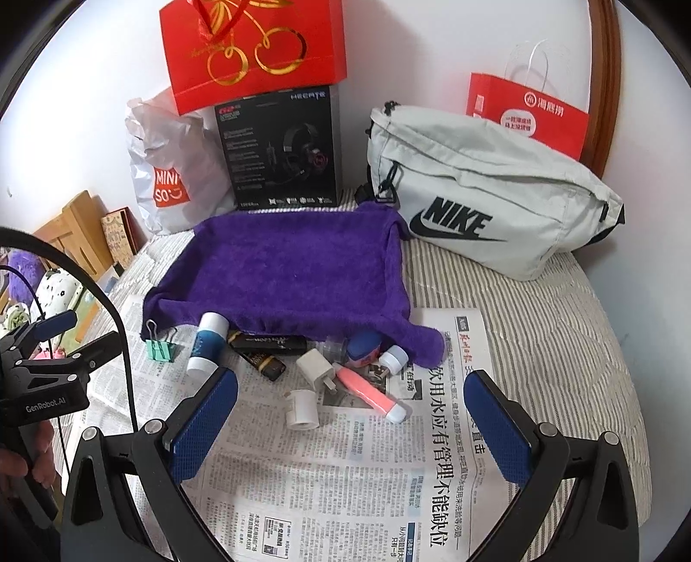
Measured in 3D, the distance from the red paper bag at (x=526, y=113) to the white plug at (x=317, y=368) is 49.4 cm.
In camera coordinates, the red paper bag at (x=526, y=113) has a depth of 29.1 cm.
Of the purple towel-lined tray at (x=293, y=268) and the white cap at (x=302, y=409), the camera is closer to the white cap.
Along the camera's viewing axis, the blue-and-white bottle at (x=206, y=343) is 25.0 cm out.
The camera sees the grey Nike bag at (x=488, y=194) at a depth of 29.6 cm.
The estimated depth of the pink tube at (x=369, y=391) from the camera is 23.6 cm.
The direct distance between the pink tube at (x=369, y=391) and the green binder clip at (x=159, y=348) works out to 26.0 cm.
